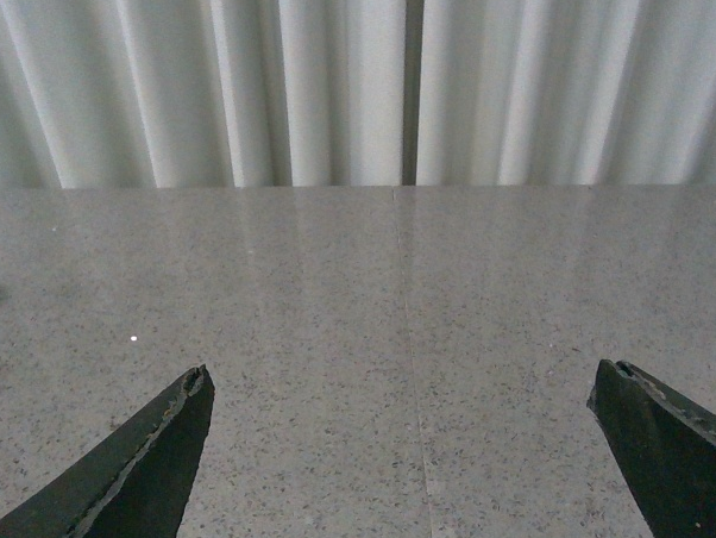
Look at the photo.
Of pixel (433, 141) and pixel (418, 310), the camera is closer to pixel (418, 310).
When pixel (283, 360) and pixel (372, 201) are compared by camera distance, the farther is pixel (372, 201).
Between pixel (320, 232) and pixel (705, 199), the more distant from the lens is pixel (705, 199).
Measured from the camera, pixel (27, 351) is 35.4 cm away.
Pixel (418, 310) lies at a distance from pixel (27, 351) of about 30.8 cm.
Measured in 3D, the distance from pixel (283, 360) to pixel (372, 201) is 31.7 cm.
